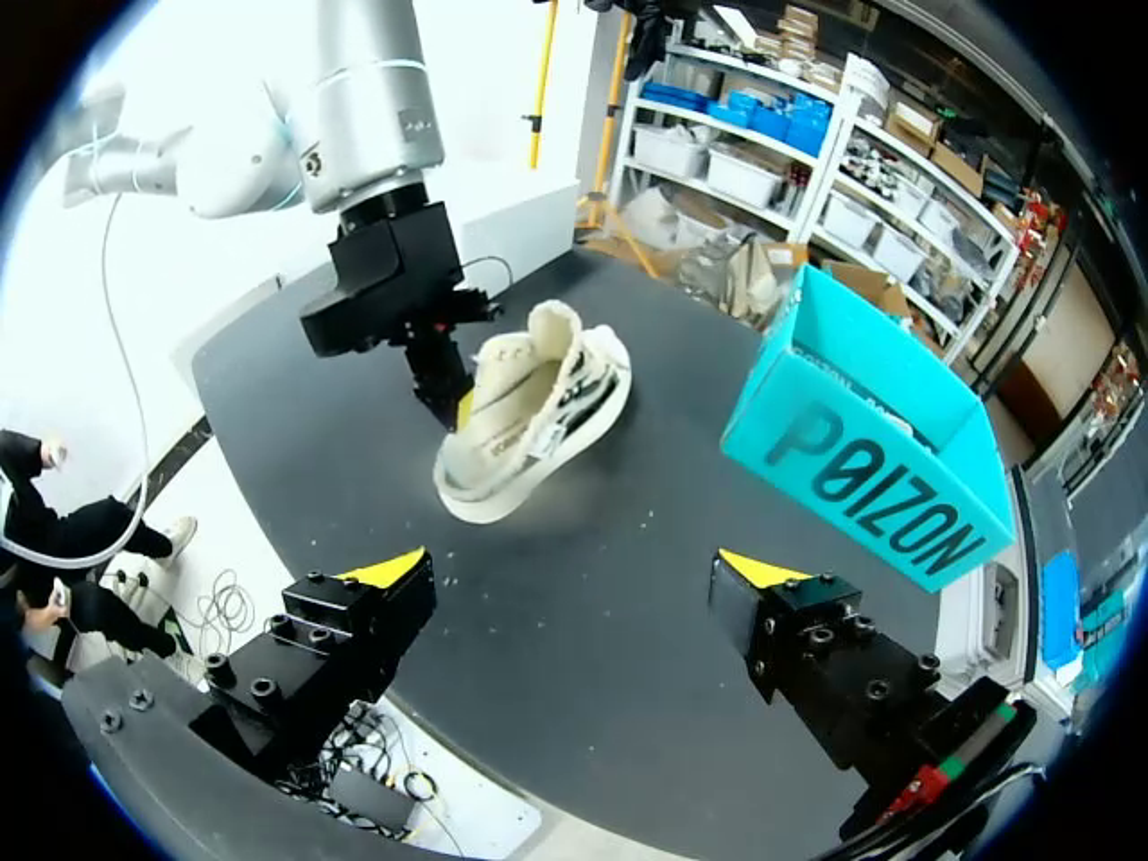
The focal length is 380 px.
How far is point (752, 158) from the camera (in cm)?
153.8
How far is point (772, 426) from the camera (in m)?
0.34
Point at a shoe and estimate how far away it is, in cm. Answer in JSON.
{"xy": [560, 413], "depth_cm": 32.4}
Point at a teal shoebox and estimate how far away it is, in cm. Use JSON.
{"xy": [851, 420], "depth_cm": 27.8}
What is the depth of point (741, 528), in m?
0.35
